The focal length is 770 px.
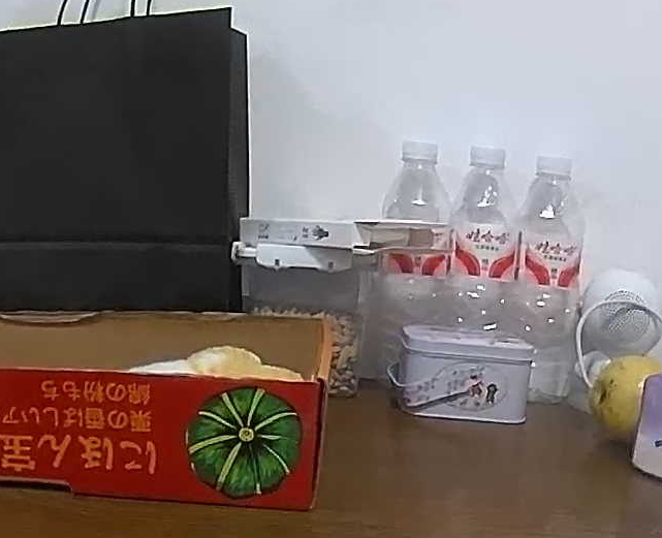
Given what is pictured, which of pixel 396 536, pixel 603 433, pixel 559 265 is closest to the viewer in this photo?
pixel 396 536

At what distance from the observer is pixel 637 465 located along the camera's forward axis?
1.634 ft

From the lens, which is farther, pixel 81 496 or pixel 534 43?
pixel 534 43

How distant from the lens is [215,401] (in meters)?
0.376

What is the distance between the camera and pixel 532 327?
0.677m

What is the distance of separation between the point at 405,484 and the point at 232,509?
0.112 meters

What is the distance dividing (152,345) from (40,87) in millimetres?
251

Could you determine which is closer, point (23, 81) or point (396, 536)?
point (396, 536)

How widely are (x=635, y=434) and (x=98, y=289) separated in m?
0.446

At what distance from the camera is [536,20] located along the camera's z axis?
708 mm

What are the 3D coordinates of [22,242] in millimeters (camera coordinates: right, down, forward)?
(-264, -33, 634)

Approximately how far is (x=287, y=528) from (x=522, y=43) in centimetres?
53.6

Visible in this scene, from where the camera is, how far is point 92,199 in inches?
24.71

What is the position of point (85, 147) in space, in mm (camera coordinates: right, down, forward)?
(-202, -111, 627)

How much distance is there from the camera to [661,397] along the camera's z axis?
0.491m

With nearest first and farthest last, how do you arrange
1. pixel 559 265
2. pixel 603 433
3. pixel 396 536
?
pixel 396 536 → pixel 603 433 → pixel 559 265

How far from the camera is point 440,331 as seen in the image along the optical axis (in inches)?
25.24

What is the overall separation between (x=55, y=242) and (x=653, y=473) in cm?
50.7

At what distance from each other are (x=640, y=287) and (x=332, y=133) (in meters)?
0.314

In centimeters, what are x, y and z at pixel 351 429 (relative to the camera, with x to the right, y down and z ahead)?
(1.5, 11.4, 54.3)

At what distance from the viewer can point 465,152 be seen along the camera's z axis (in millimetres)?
721

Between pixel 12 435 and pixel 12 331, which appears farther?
pixel 12 331

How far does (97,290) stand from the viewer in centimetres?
63.0
